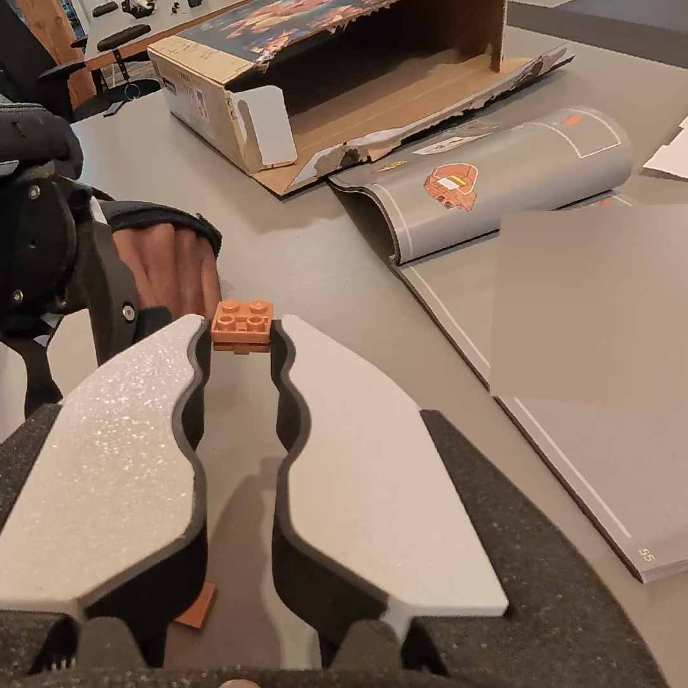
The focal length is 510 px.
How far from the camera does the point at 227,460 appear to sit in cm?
22.8

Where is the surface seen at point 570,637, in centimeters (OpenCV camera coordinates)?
(2.5, 3.5, 6.6)

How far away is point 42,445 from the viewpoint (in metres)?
0.076

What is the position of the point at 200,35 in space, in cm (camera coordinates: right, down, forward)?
(-16.3, -33.8, 55.2)

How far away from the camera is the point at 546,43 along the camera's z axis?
0.525m

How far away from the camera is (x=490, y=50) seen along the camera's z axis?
52.5cm

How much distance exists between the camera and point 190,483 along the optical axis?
7.5cm

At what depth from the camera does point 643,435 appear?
0.696ft

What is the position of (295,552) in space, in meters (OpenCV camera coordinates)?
(-0.007, 0.028, 0.069)

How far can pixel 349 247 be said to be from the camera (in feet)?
1.113

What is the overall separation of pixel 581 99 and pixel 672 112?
60 mm

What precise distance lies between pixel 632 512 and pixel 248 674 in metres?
0.173

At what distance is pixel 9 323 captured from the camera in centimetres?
19.8

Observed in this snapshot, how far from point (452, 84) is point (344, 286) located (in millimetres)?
284

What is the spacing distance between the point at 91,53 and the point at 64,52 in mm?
1090

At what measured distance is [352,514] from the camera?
3.00 inches
